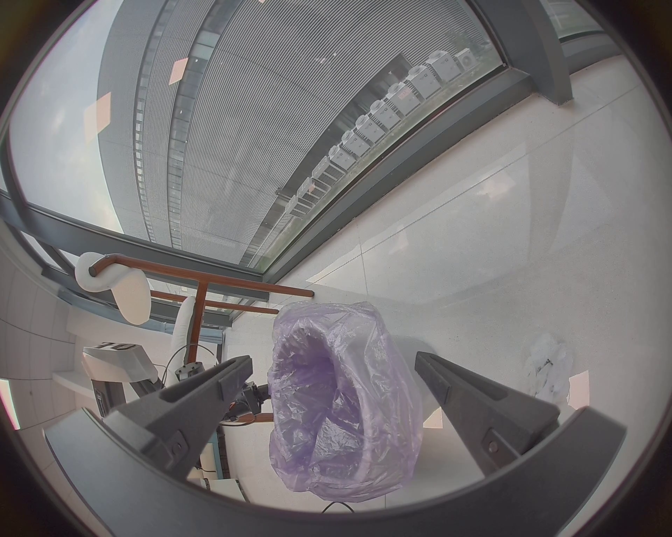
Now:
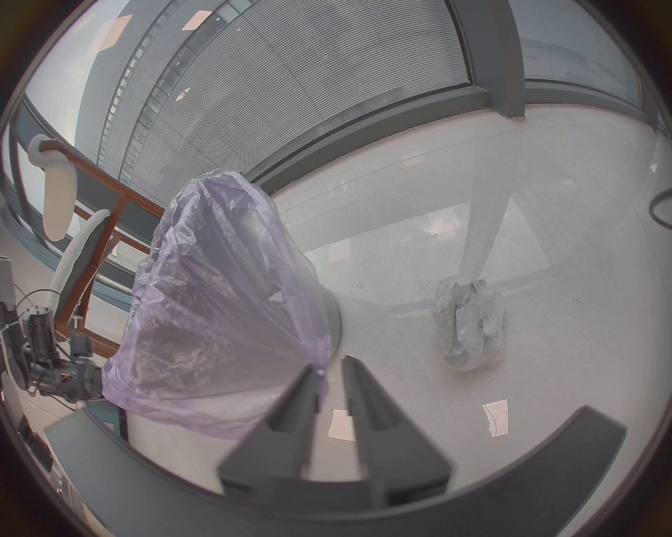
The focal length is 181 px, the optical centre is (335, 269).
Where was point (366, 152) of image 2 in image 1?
[426, 178]
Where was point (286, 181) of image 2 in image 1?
[348, 219]
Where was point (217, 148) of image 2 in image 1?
[268, 202]
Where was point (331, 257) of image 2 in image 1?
[423, 309]
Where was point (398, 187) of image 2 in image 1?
[475, 227]
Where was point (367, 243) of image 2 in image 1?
[456, 296]
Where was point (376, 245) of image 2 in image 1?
[465, 298]
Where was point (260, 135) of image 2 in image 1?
[307, 180]
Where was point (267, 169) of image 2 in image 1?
[323, 208]
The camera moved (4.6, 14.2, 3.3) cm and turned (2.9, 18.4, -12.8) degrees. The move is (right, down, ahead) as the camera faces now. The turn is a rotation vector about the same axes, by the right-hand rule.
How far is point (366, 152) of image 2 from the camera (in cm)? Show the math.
Same point in image 1: (426, 178)
Lens distortion: too large to triangulate
Estimated depth ≈ 41.9 cm
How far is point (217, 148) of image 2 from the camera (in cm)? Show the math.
Same point in image 1: (268, 202)
Lens distortion: too large to triangulate
Estimated depth ≈ 49.2 cm
